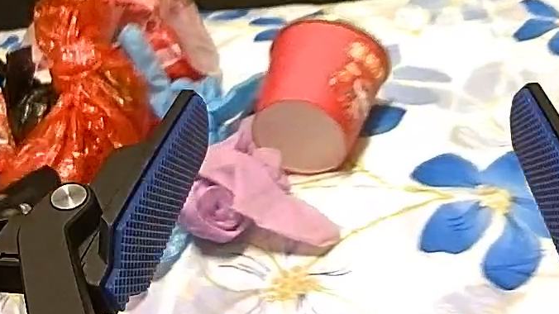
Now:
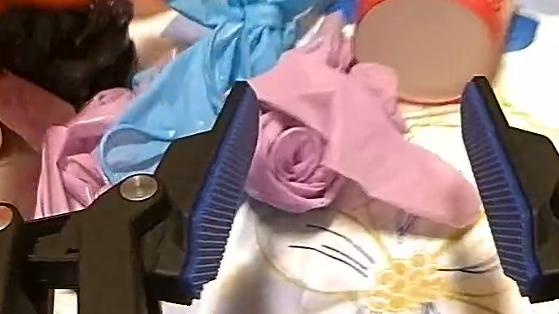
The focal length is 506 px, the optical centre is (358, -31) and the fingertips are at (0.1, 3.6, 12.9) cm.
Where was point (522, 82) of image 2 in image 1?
[381, 155]
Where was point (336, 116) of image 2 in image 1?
[237, 179]
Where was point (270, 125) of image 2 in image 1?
[198, 187]
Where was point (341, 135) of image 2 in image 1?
[241, 191]
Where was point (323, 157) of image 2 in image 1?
[231, 204]
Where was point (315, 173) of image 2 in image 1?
[229, 215]
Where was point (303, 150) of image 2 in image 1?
[220, 201]
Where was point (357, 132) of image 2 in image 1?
[252, 189]
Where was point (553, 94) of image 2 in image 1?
[402, 162]
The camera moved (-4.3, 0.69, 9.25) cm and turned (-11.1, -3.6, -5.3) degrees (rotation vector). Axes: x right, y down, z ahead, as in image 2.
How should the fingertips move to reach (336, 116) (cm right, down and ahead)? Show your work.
In image 1: (237, 179)
Lens distortion: too large to triangulate
Depth by eye ≈ 14.5 cm
Right of the camera = (x − centre x) × depth ÷ focal length = (336 − 358) × 14.5 ÷ 506 = -0.6 cm
Down from the camera = (y − centre y) × depth ÷ focal length = (116 − (-31)) × 14.5 ÷ 506 = 4.2 cm
From the fingertips = (right, down, depth) − fingertips = (-0.6, 4.2, 14.5) − (0.1, 3.6, 12.9) = (-0.7, 0.6, 1.6) cm
Would the fingertips close on that exact spot? maybe
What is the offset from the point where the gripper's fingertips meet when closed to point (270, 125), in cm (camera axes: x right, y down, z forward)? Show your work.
In image 1: (198, 187)
Lens distortion: too large to triangulate
Depth by eye ≈ 14.3 cm
Right of the camera ≈ -2.6 cm
Down from the camera ≈ 4.6 cm
From the fingertips = (right, down, depth) − fingertips = (-2.6, 4.6, 14.3) − (0.1, 3.6, 12.9) = (-2.7, 1.0, 1.4) cm
Would the fingertips close on that exact spot? maybe
